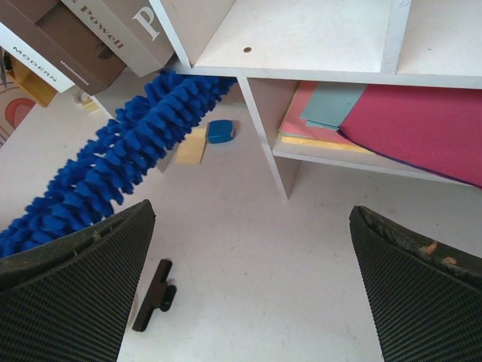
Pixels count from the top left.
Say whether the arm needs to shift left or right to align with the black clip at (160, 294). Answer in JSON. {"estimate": "left"}
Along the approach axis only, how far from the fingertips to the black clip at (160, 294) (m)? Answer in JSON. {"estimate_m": 0.067}
